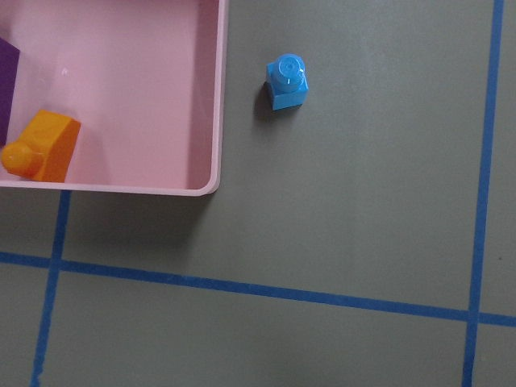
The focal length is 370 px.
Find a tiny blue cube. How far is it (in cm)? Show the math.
Location: (287, 84)
Edges: (266, 85), (305, 76)
Size in the image = sqrt((305 - 266)^2 + (85 - 76)^2) = 40 px
Real size: about 3.5 cm
Distance from the camera = focal length * real size / size in the image = 370 * 3.5 / 40 = 32.4 cm
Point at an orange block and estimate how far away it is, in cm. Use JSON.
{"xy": [38, 156], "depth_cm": 31.1}
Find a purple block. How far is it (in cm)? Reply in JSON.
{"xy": [10, 54], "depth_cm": 35.0}
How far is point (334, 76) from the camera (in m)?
0.365
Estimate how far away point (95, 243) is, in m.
0.350
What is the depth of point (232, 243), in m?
0.350
